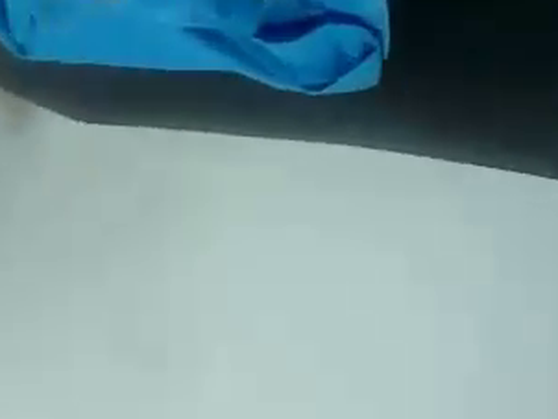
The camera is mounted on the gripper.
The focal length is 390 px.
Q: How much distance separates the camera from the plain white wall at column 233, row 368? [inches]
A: 22.1 in from the camera.
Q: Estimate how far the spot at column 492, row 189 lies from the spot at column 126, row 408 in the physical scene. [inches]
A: Roughly 26.9 in in a straight line.
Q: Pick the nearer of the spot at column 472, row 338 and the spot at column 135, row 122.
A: It looks like the spot at column 472, row 338 is nearer.
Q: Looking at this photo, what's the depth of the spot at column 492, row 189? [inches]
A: Looks like 19.9 in.
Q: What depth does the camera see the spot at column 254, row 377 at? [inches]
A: It's roughly 21.7 in from the lens.
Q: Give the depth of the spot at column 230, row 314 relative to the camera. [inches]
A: I'd say 22.7 in.
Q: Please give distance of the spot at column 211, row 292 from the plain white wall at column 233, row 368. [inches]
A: Straight line: 4.9 in.
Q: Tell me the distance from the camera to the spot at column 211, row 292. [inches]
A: Roughly 23.3 in.
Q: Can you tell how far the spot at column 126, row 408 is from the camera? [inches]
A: The depth is 23.3 in.
